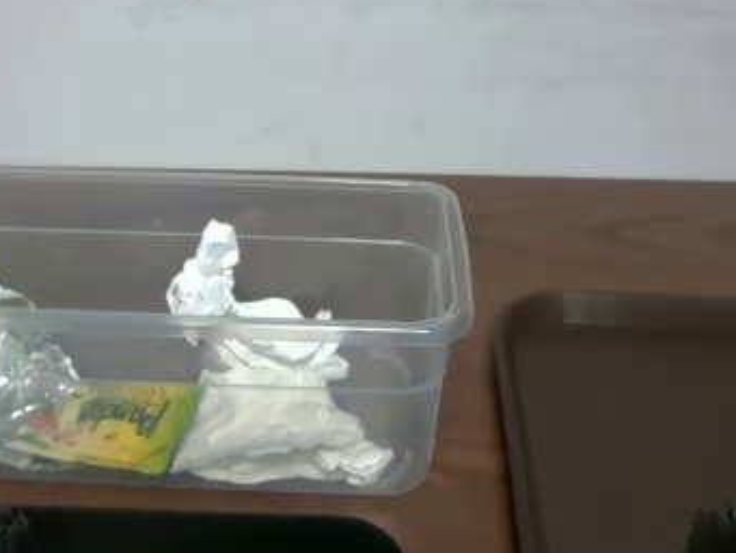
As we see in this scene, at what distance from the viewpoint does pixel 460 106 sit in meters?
0.591

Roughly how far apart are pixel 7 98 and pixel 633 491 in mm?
567

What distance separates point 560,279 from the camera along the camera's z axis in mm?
475

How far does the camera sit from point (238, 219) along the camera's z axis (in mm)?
367

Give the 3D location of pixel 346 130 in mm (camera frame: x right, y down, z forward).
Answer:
(-19, -124, 603)

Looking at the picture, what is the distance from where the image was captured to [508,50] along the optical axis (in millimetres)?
567

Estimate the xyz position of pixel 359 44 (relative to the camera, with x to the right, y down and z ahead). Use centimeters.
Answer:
(-0.7, -18.6, 56.6)

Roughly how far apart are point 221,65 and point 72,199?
25.3 centimetres

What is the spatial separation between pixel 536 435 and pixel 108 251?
24.4 centimetres

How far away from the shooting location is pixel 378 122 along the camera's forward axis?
0.598 m

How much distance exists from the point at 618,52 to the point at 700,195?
0.458 ft

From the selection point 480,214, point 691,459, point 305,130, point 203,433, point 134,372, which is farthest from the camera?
point 305,130

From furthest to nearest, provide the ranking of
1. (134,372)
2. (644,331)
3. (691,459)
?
1. (644,331)
2. (691,459)
3. (134,372)

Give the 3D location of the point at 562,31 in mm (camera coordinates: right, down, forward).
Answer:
(153, -193, 558)

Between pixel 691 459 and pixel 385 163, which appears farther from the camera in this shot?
pixel 385 163

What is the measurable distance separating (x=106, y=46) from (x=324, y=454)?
0.427 m

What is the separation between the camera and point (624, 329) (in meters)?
0.420

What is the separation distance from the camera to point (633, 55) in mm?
566

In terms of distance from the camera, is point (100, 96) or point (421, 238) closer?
point (421, 238)

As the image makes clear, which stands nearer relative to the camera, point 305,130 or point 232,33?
point 232,33

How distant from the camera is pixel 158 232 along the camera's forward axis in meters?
0.373

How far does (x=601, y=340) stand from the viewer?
41.0 cm

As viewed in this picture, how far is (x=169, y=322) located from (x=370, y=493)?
0.122 m
